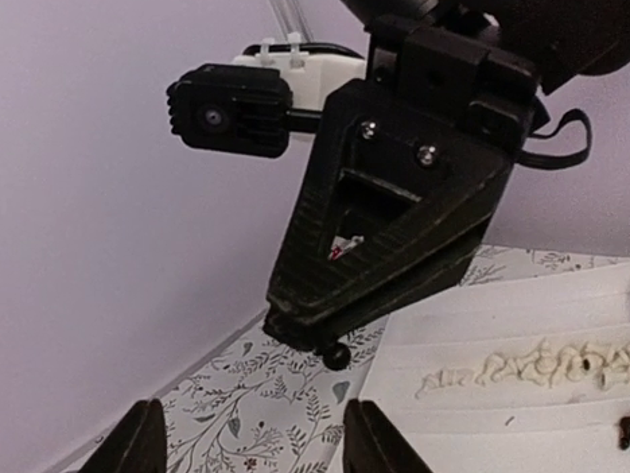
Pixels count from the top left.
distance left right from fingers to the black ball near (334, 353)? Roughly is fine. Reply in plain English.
Should be 21 mm to the right.
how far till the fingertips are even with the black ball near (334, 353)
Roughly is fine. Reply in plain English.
Roughly 24 mm.
